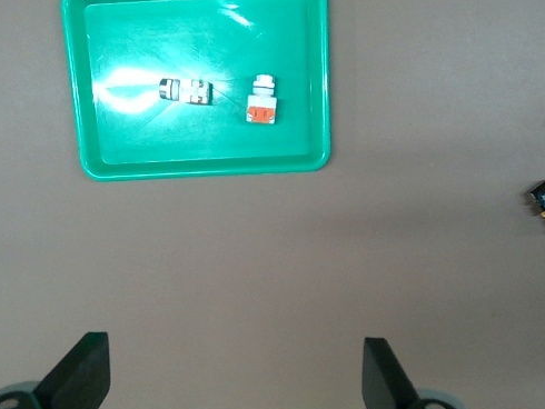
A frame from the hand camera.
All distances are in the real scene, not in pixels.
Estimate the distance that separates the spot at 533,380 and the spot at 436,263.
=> Approximately 25.5 centimetres.
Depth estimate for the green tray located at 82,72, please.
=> Approximately 56.3 centimetres.
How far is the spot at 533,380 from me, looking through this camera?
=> Approximately 68.0 centimetres.
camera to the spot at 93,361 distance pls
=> Approximately 13.6 centimetres.
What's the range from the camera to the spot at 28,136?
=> Approximately 58.5 centimetres.
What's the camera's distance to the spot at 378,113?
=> Approximately 59.2 centimetres.
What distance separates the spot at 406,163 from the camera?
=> Approximately 60.7 centimetres.
